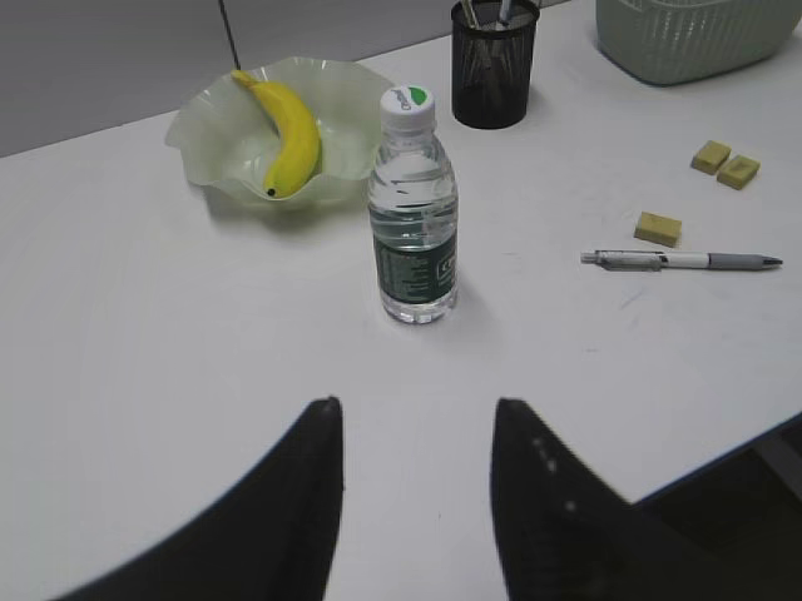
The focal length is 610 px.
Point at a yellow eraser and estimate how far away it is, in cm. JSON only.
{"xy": [661, 231], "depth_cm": 48.9}
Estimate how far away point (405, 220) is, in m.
0.38
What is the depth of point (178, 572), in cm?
6.5
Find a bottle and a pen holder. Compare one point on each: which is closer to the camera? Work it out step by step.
Bottle: pixel (410, 187), depth: about 36.9 cm
Pen holder: pixel (491, 55), depth: about 56.5 cm
Compare the depths: 36.9 < 56.5
Answer: bottle
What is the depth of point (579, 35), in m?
0.74
